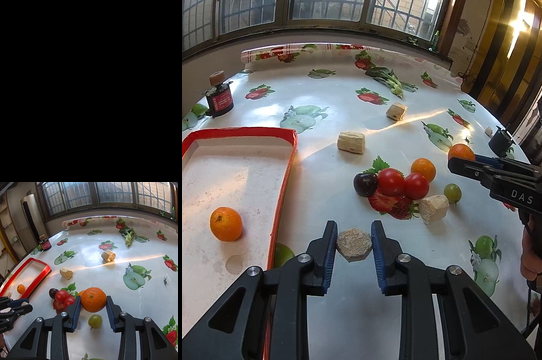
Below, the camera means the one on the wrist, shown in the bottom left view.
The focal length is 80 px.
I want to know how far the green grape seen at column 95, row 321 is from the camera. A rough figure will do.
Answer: approx. 13 centimetres
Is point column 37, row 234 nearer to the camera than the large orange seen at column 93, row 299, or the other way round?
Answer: the large orange seen at column 93, row 299
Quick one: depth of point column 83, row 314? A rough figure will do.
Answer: approx. 16 centimetres
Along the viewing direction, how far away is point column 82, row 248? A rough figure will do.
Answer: approx. 35 centimetres
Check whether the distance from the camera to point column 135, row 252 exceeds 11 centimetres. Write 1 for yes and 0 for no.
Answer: 1
